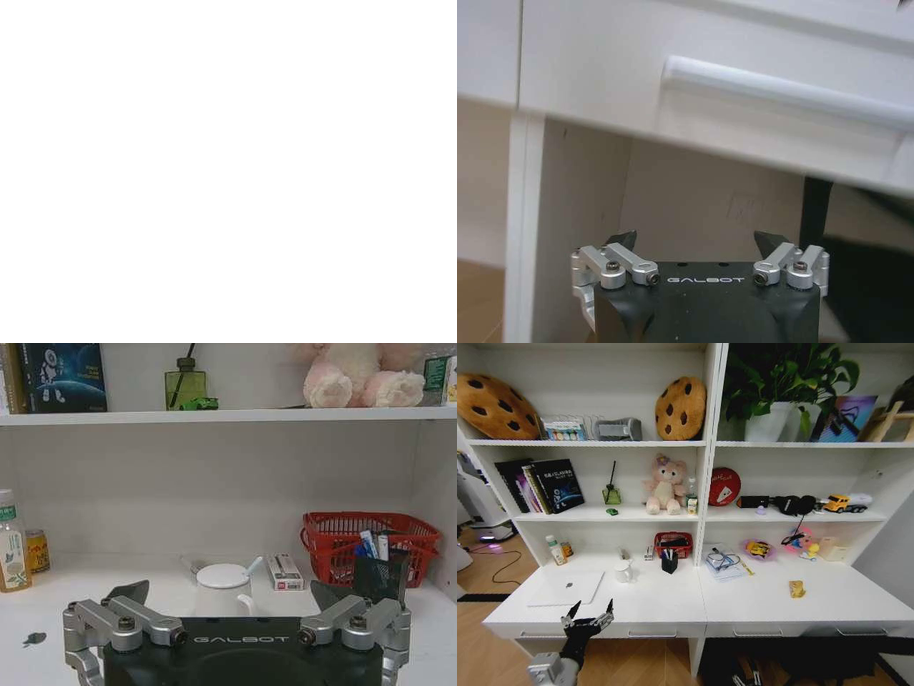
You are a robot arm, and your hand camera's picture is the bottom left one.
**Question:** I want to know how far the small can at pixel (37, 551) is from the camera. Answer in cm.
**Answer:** Looks like 74.8 centimetres.

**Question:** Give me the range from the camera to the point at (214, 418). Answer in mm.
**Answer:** I'd estimate 564 millimetres.

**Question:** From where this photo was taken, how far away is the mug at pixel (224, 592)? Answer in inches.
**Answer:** Its depth is about 20.0 inches.

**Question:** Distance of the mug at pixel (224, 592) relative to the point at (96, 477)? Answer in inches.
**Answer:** It's about 20.0 inches.

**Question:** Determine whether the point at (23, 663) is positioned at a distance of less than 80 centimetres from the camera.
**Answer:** yes

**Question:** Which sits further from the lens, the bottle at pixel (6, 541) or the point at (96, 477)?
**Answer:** It's the point at (96, 477).

